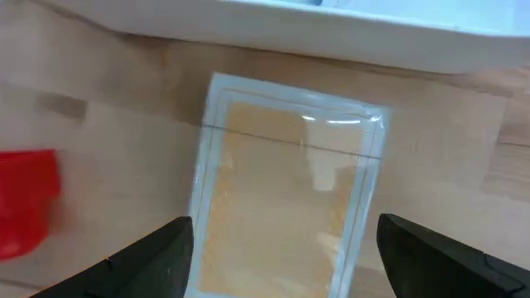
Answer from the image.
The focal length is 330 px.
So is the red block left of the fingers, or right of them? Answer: left
